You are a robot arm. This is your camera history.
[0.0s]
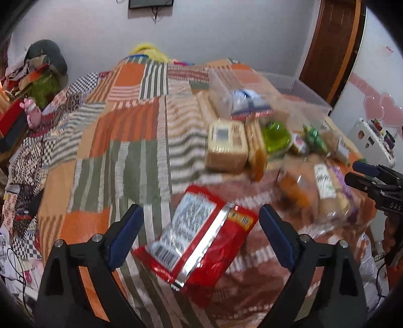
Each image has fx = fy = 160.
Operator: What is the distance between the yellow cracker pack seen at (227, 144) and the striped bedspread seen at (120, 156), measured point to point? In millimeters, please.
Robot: 164 mm
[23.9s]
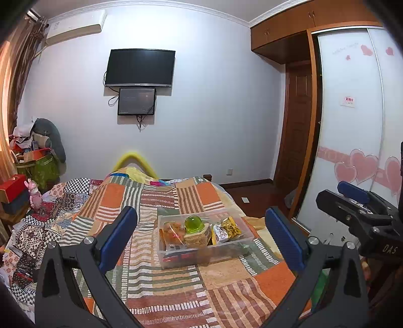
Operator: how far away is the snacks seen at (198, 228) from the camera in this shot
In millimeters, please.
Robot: 351 mm
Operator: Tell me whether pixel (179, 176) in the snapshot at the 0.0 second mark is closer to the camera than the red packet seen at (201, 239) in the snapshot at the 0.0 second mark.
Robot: no
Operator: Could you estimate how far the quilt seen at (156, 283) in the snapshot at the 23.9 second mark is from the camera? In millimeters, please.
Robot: 277 mm
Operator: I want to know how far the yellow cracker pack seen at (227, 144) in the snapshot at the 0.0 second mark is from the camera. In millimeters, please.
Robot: 197 mm
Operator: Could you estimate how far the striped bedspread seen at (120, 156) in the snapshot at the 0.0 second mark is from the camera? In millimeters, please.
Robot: 224 mm
